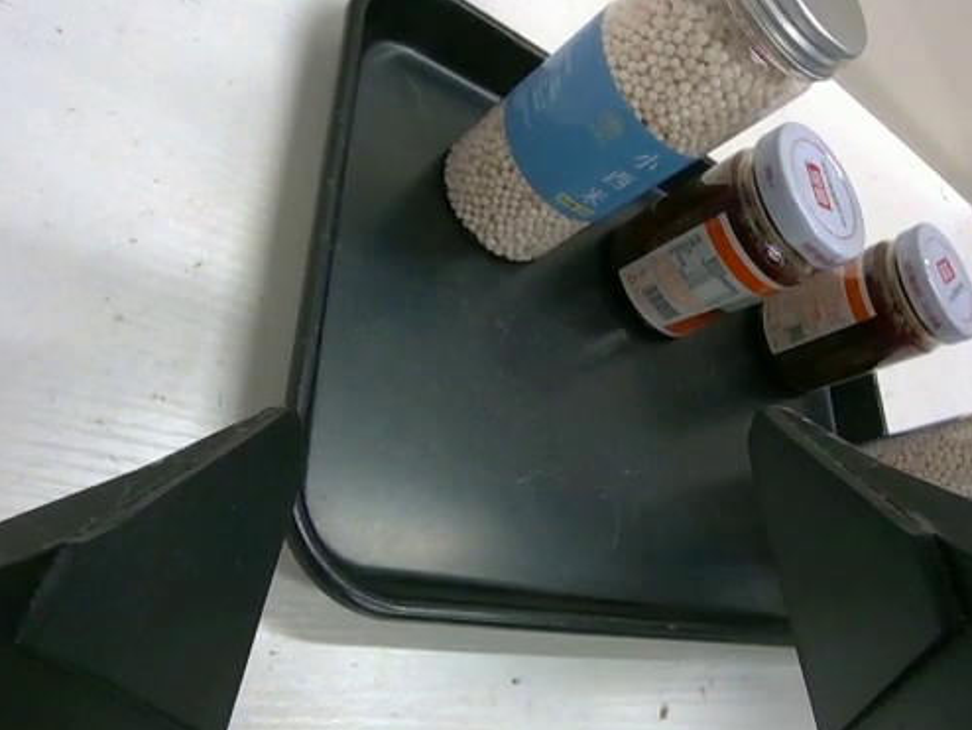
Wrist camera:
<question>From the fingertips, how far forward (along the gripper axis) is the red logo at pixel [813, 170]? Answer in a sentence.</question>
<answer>The red logo at pixel [813, 170] is 0.17 metres ahead.</answer>
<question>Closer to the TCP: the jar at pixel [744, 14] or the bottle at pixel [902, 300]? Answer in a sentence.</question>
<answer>Closer one's the jar.</answer>
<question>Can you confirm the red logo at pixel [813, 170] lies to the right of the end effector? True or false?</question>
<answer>True</answer>
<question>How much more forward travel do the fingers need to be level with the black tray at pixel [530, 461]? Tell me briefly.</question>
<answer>Looks like 0.06 metres.</answer>
